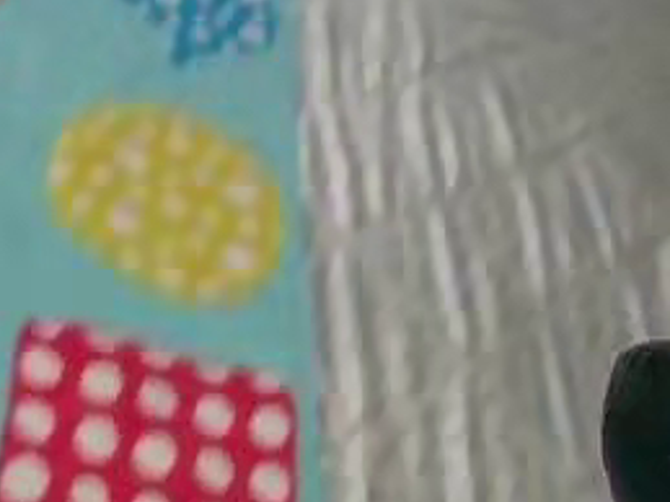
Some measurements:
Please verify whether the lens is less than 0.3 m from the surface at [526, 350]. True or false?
false

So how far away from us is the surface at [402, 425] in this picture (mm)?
approx. 537 mm

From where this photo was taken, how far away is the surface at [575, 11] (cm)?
approx. 100.0 cm

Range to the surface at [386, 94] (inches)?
approx. 29.0 in

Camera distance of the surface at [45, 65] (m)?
approx. 0.569 m

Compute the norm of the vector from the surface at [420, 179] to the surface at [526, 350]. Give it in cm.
approx. 13.2 cm

